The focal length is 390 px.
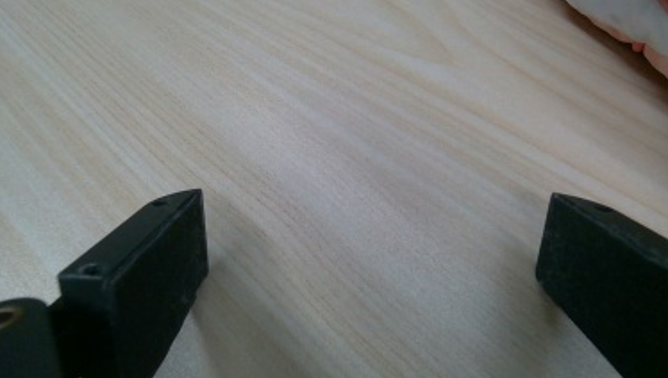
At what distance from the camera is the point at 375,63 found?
13.5 centimetres

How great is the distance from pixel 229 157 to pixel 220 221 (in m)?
0.021

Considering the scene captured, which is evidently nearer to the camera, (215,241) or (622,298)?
(622,298)

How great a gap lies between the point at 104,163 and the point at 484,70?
127mm

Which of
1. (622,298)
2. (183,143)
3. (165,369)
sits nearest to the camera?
(622,298)

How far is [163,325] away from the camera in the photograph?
70mm

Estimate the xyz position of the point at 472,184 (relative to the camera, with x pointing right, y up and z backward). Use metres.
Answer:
(0.040, 0.001, -0.113)

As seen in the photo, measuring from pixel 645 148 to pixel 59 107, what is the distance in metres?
0.187

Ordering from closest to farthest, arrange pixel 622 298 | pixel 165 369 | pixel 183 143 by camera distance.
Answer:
pixel 622 298 → pixel 165 369 → pixel 183 143

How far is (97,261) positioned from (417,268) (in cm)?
7.3

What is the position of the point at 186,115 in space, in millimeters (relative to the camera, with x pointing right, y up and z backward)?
(-47, 24, -124)

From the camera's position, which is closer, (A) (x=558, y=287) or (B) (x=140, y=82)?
(A) (x=558, y=287)

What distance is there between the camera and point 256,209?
11.0 cm

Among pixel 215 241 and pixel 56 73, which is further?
pixel 56 73

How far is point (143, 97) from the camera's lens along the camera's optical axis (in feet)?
0.419

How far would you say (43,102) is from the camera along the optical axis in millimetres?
127

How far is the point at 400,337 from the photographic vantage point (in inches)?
3.72

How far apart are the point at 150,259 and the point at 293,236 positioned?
46mm

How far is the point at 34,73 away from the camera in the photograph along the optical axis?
13.2 cm

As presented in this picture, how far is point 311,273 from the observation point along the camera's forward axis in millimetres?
101

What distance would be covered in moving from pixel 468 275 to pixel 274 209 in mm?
55

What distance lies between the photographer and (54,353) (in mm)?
49

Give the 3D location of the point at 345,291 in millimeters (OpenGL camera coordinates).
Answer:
(3, -26, -99)
